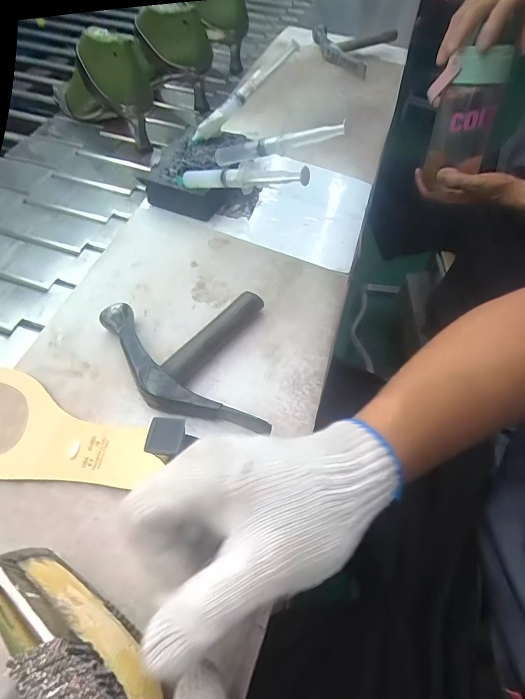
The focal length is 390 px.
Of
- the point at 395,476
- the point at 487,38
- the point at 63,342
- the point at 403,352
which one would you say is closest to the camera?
the point at 395,476

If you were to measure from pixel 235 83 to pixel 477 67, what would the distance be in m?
0.47

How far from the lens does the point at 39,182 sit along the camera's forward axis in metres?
0.55

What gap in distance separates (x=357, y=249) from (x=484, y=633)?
35.2 cm

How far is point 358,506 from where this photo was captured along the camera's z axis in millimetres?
194

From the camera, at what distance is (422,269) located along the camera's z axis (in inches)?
44.99

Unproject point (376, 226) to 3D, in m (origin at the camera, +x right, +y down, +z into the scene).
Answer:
(0.255, -0.275, 0.864)

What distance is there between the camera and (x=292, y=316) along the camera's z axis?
0.36 metres

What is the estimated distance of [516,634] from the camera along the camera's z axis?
257 millimetres

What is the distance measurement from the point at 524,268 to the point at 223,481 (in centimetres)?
67.2

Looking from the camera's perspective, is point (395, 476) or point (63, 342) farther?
point (63, 342)

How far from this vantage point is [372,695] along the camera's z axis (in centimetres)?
40.7

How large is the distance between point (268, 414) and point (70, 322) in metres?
0.20

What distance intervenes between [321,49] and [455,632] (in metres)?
0.90

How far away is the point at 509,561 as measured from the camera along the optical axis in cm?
28.1

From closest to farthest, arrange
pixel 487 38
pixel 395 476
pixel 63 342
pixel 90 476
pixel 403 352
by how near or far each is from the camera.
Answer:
1. pixel 395 476
2. pixel 90 476
3. pixel 63 342
4. pixel 487 38
5. pixel 403 352

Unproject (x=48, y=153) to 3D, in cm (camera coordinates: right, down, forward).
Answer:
(-32.6, -29.9, 58.7)

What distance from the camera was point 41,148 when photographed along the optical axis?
0.60m

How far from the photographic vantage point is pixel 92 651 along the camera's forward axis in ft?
0.55

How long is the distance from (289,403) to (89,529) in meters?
0.17

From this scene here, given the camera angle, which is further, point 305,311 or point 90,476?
point 305,311

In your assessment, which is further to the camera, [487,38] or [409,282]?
[409,282]

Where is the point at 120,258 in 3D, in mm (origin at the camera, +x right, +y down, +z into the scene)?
(-145, -93, 395)
